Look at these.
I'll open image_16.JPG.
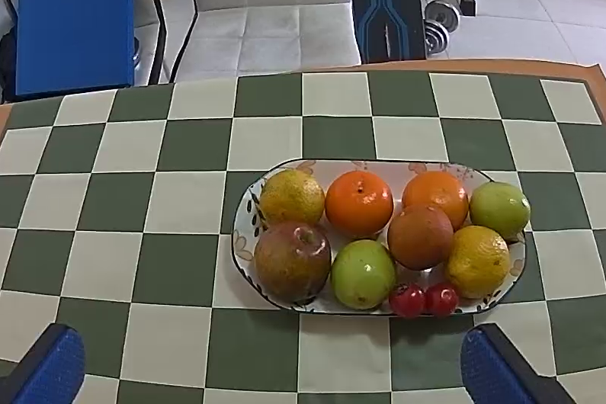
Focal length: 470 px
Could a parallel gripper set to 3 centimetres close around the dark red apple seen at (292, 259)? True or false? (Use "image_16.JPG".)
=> false
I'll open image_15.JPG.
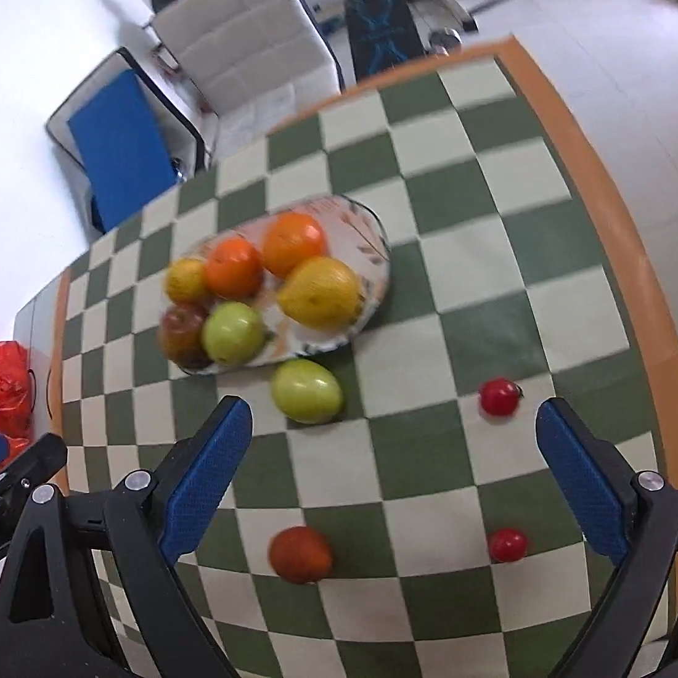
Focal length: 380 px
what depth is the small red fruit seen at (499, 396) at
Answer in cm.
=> around 27.1 centimetres
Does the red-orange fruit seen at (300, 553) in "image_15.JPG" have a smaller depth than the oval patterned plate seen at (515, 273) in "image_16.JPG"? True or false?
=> true
